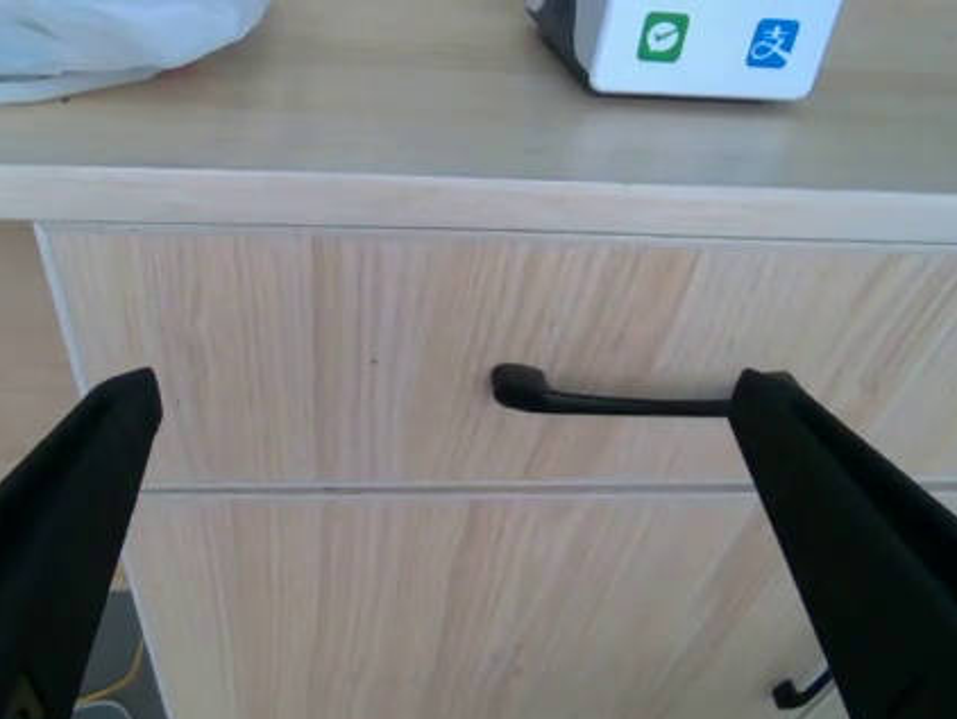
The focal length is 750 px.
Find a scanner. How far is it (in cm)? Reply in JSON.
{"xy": [695, 41], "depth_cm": 28.4}
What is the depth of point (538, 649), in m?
0.439
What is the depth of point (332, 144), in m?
0.250
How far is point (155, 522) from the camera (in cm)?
33.9
